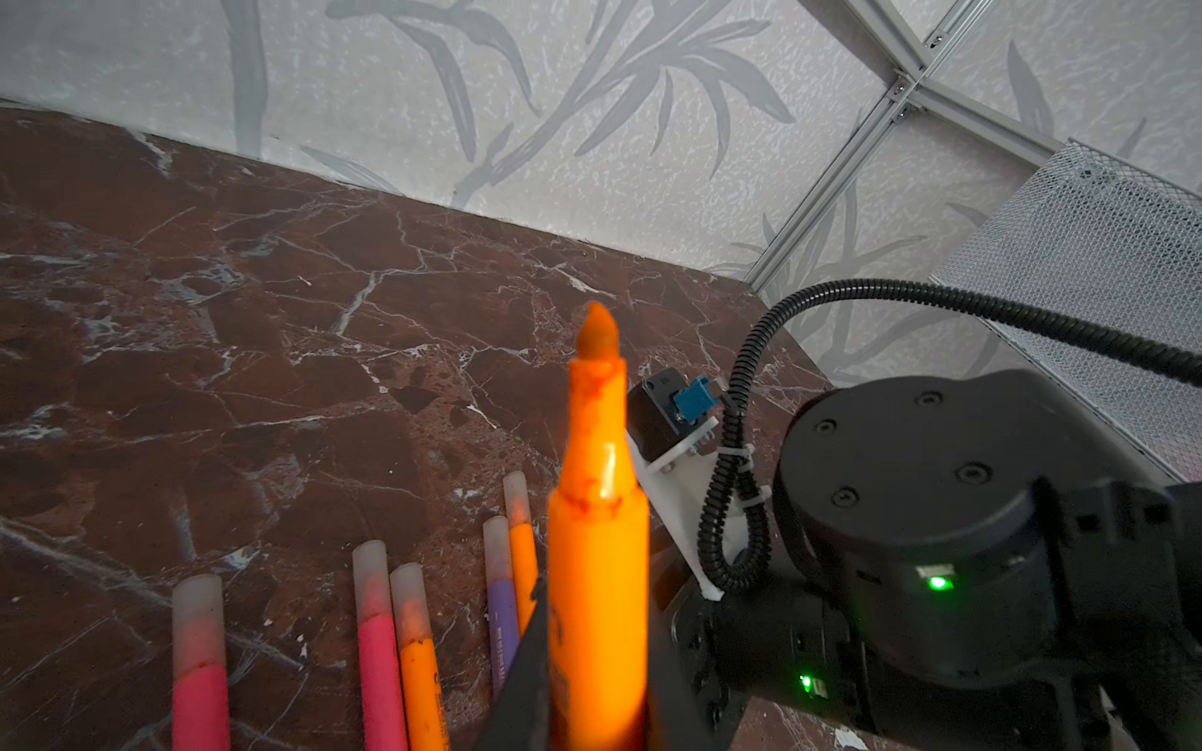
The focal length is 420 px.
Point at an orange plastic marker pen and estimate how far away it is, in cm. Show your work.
Location: (598, 502)
Edges: (548, 526), (648, 526)
Size in pixels = 648 - 548 = 100 px
Physical size ~ 1.4 cm
Depth = focal length * physical size / size in pixels = 420 * 1.4 / 100 = 5.9 cm
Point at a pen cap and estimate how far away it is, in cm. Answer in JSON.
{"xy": [498, 567], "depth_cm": 24.2}
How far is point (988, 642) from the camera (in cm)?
10.4
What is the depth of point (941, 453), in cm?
10.5
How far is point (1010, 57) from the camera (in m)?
0.577
